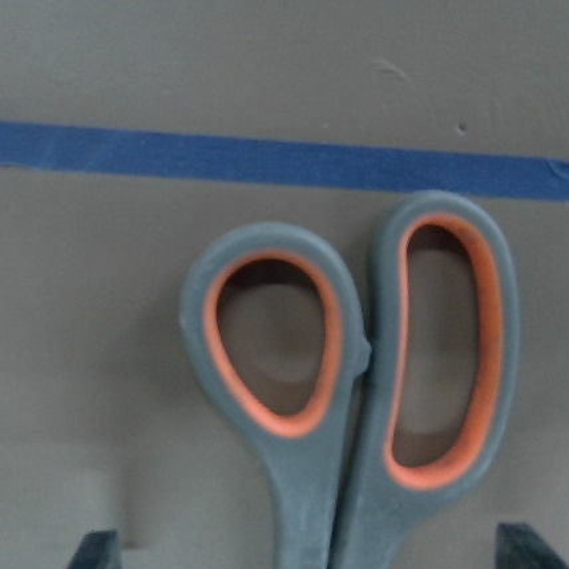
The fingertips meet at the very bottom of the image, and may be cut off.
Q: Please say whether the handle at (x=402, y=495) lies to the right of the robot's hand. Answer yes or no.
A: yes
